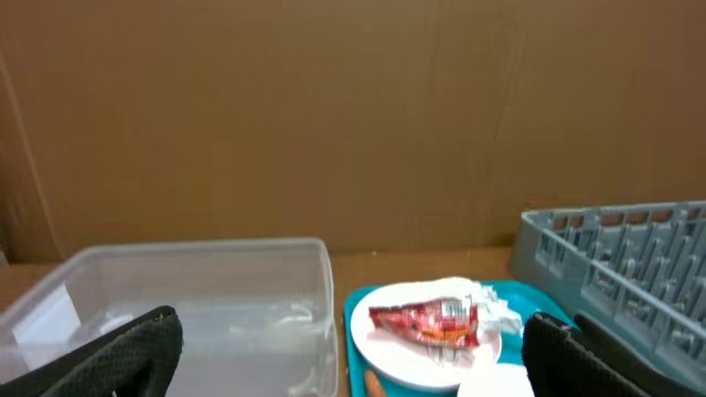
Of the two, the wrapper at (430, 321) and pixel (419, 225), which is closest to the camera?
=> The wrapper at (430, 321).
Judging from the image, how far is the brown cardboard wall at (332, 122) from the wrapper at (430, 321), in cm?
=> 34.2 centimeters.
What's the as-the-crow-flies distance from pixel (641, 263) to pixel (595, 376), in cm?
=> 74.4 centimeters.
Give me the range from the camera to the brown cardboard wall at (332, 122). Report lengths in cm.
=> 59.3 centimeters.
